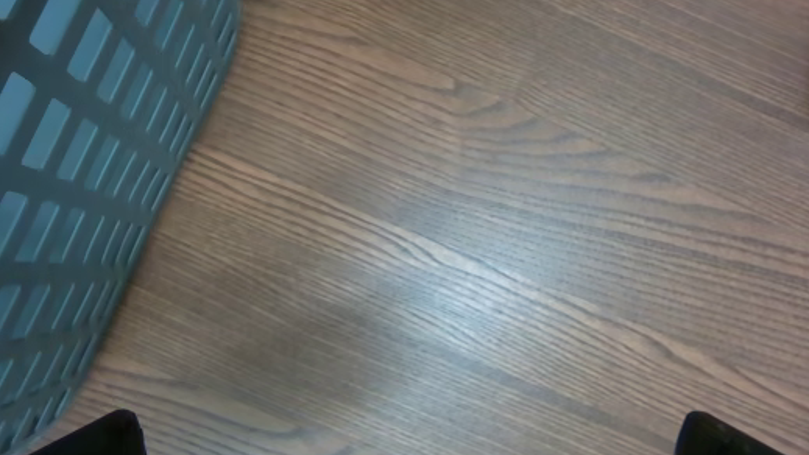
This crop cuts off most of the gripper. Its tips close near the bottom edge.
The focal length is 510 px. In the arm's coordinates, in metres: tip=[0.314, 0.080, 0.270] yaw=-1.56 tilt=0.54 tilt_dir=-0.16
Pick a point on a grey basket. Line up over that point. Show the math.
Grey basket: at (64, 70)
Where the gripper would land: (360, 336)
Error right in the image ~ -0.111 m
Error up in the image ~ 0.106 m
Image right, in the arm's axes = (cos(yaw), sin(yaw)) = (cos(-1.56), sin(-1.56)) = (0.011, -1.000)
Image up, in the arm's axes = (-sin(yaw), cos(yaw)) = (1.000, 0.011)
Move = error right * image right + error up * image up = -0.111 * (0.011, -1.000) + 0.106 * (1.000, 0.011) = (0.105, 0.112) m
Target = tip + move = (0.314, 0.080) + (0.105, 0.112) = (0.419, 0.192) m
Length of the move = sqrt(0.105**2 + 0.112**2) = 0.154 m
Lined up before moving (within 0.02 m)? 0.154 >= 0.02, so no
